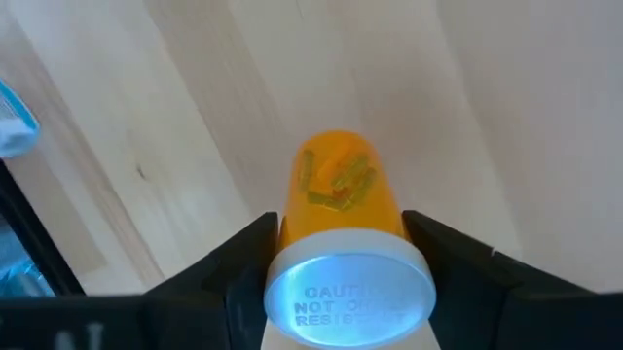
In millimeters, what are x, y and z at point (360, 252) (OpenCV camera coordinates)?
(11, 18, 71)

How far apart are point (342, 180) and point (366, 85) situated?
8.2 centimetres

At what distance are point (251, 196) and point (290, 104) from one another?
0.063 m

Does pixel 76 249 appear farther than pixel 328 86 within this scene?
Yes

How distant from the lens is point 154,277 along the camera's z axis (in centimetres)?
23.9

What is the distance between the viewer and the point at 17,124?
0.217 m

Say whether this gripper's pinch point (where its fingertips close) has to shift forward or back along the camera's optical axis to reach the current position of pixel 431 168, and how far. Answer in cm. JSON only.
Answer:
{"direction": "forward", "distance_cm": 5.7}

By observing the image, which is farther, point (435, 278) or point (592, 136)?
point (592, 136)

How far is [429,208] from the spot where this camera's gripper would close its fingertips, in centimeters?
8.3

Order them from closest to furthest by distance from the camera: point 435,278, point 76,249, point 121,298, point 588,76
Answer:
point 121,298 < point 435,278 < point 588,76 < point 76,249

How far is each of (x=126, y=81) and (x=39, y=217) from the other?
0.152 metres

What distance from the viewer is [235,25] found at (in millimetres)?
174

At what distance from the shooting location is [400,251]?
7.4 cm

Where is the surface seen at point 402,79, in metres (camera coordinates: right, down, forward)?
(0.046, -0.047, 0.158)

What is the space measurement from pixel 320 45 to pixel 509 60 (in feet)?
0.297

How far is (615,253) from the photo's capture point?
15.4 centimetres

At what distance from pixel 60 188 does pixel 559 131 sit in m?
0.327

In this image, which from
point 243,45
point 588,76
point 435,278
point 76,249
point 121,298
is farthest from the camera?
point 76,249

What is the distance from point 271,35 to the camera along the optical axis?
170 millimetres

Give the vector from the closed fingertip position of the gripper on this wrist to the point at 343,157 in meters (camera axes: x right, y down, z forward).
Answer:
(0.001, -0.024, 0.000)

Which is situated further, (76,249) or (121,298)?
(76,249)

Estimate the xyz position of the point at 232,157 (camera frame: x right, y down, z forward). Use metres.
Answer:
(-0.049, -0.010, 0.195)

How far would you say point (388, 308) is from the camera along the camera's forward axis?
79 mm

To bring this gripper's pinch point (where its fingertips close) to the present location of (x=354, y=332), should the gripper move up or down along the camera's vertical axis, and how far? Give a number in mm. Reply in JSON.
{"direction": "down", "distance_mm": 24}

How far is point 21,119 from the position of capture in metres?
0.220

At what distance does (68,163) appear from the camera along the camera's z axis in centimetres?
23.3

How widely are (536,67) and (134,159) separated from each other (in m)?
0.240
